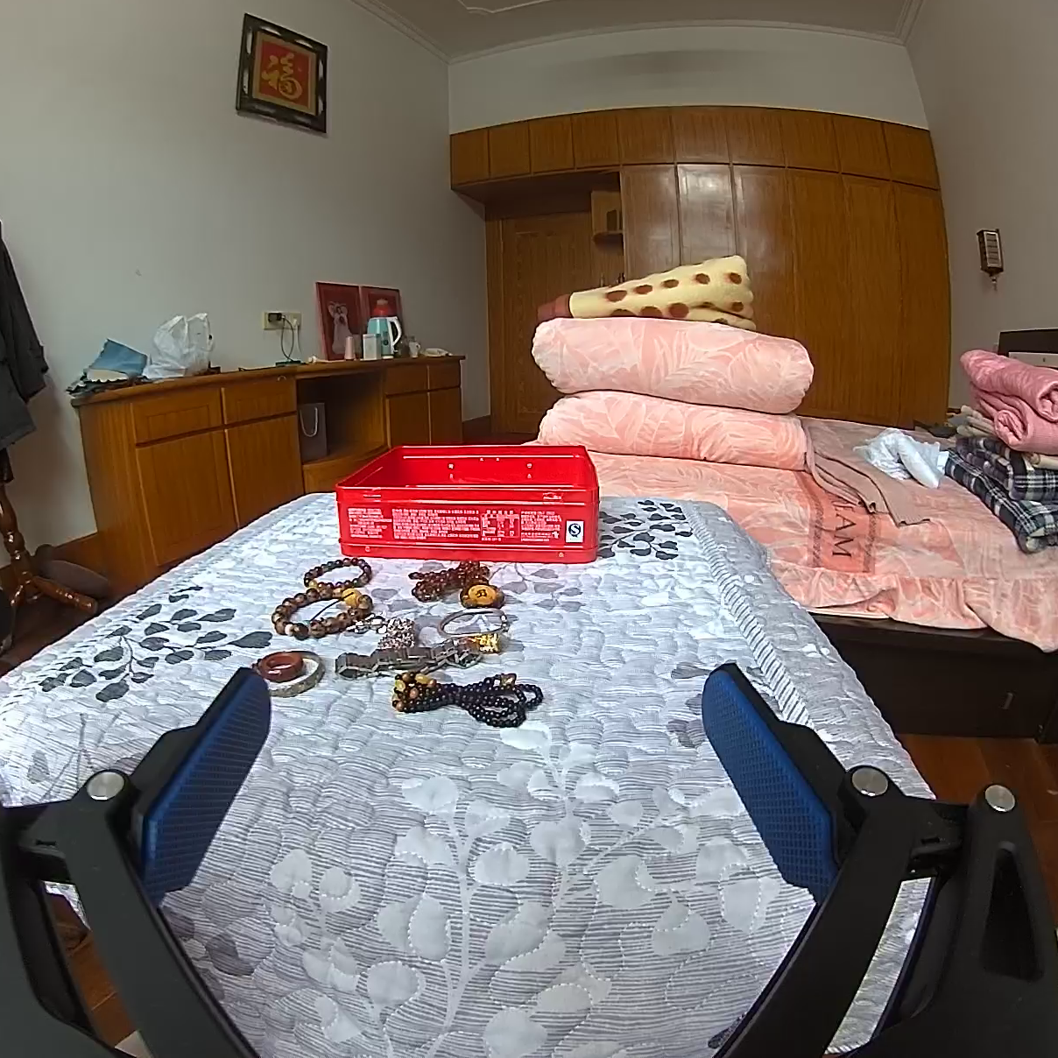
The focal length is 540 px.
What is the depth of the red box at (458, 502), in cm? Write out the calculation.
Real span ≈ 24.1 cm
Endpoints: (337, 500), (598, 505)
Span in pixels = √((598 − 337)² + (505 − 500)²) = 261 px
Depth = focal length × real span ÷ span in pixels = 540 × 24.1 ÷ 261 = 49.9 cm
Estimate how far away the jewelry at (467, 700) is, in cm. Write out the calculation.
Real span ≈ 8.5 cm
Endpoints: (391, 700), (542, 700)
Span in pixels = 542 − 391 = 151 px
Depth = focal length × real span ÷ span in pixels = 540 × 8.5 ÷ 151 = 30.4 cm
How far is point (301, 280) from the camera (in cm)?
257.9
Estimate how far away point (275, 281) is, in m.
2.42
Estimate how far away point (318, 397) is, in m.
2.55
